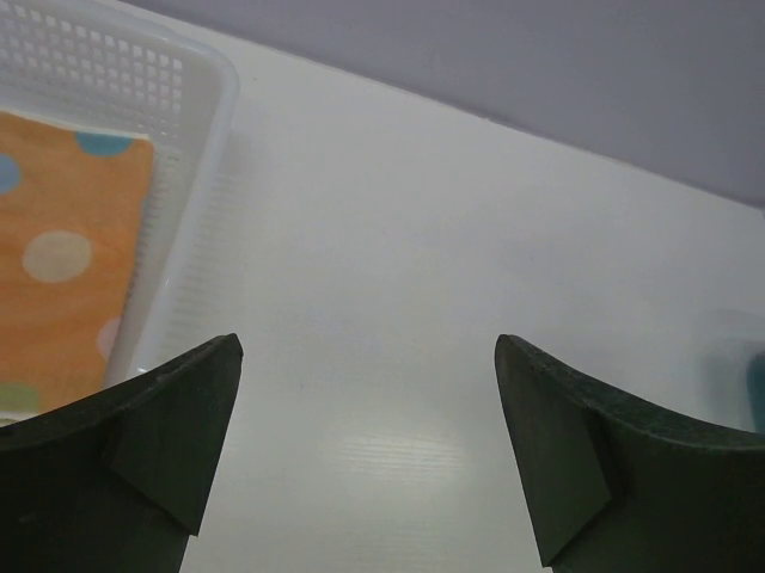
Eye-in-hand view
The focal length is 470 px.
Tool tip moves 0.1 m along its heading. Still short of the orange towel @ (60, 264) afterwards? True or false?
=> True.
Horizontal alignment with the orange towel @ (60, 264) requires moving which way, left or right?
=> Left.
